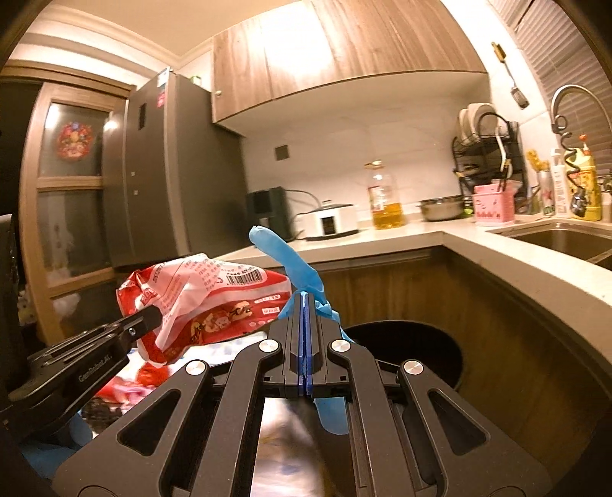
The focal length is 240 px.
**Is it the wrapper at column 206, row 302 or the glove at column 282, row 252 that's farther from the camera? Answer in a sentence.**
Of the wrapper at column 206, row 302 and the glove at column 282, row 252, the one sitting further away is the wrapper.

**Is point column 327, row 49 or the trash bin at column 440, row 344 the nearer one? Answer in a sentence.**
Weighing point column 327, row 49 against the trash bin at column 440, row 344 for camera distance, the nearer is the trash bin at column 440, row 344.

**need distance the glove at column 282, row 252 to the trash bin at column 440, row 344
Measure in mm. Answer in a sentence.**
From the glove at column 282, row 252 to the trash bin at column 440, row 344 it is 292 millimetres.

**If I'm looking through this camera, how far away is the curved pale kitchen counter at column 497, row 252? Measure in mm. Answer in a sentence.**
The depth at the curved pale kitchen counter at column 497, row 252 is 306 millimetres.

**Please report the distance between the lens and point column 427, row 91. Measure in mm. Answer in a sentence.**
Looking through the camera, point column 427, row 91 is about 975 millimetres away.

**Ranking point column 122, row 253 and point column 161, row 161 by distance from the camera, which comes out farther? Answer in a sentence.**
Given point column 122, row 253 and point column 161, row 161, the farther one from the lens is point column 122, row 253.

